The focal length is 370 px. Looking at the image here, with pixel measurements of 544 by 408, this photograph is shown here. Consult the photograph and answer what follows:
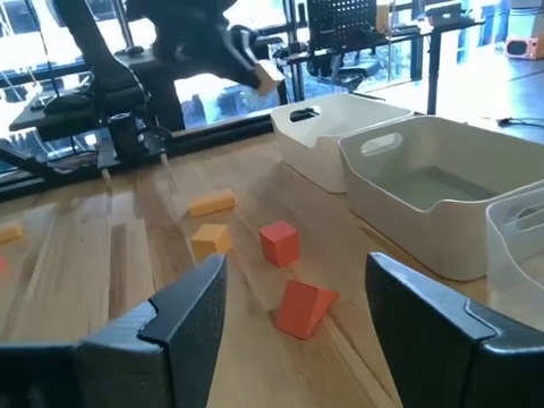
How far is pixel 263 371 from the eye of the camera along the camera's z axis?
0.257 metres

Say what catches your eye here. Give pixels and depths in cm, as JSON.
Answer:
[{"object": "red block", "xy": [305, 306], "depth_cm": 28.7}]

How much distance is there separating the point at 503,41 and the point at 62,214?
557.6 cm

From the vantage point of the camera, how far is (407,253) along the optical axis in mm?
354

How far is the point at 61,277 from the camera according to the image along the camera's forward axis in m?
0.399

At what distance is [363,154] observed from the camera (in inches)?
17.49

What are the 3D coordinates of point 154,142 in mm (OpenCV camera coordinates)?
(-228, -120, 708)

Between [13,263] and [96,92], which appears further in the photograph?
[96,92]

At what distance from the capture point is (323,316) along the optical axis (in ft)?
0.973

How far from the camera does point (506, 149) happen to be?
0.367 m

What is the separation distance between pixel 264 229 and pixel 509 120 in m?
3.364

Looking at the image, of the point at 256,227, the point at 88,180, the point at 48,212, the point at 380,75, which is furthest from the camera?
the point at 380,75

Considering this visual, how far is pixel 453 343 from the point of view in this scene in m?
0.065

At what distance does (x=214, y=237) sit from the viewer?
0.374 metres

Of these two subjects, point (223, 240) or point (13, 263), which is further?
point (13, 263)

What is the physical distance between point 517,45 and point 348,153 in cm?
536.6

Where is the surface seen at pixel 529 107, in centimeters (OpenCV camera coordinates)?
(221.1, -83.2, 317.1)

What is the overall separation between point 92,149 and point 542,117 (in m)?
3.360
